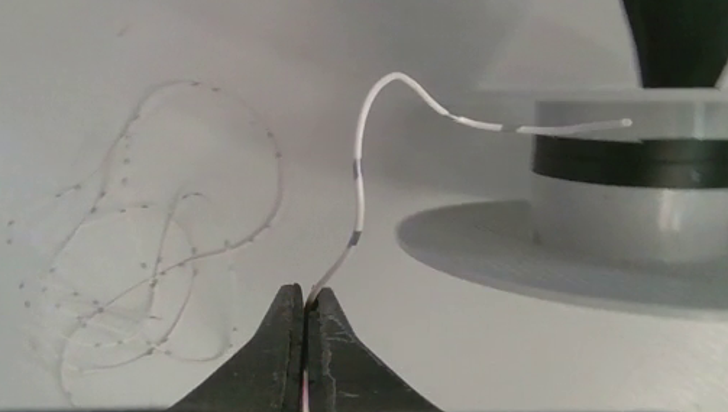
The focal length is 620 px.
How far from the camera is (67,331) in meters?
0.395

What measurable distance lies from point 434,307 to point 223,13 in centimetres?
23.7

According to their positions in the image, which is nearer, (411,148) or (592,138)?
(592,138)

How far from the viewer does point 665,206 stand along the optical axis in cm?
23.6

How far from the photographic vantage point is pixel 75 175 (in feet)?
1.338

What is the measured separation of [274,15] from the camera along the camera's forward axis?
16.17 inches

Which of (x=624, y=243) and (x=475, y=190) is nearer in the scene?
(x=624, y=243)

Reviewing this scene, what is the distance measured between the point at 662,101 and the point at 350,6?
22.8 cm

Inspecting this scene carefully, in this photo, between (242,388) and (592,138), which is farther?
(592,138)

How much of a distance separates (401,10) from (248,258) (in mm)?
186

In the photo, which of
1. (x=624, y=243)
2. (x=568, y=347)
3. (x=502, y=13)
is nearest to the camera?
(x=624, y=243)

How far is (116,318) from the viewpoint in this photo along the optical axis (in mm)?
394

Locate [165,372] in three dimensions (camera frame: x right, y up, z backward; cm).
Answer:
(-12.8, -10.7, -38.8)

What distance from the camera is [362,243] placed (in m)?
0.389

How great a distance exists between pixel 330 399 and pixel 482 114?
0.333 meters

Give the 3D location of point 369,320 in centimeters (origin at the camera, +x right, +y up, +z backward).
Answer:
(0.3, -7.0, -38.3)

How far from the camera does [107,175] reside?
1.333 feet

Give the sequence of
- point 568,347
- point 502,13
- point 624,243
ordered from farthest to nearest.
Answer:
point 502,13
point 568,347
point 624,243

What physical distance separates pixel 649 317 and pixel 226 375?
13.36 inches

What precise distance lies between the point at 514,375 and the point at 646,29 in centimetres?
21.2

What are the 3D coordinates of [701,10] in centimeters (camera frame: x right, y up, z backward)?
(12.5, 7.3, -24.4)

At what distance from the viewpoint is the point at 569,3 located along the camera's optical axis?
39.7 cm

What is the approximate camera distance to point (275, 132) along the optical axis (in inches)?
15.80
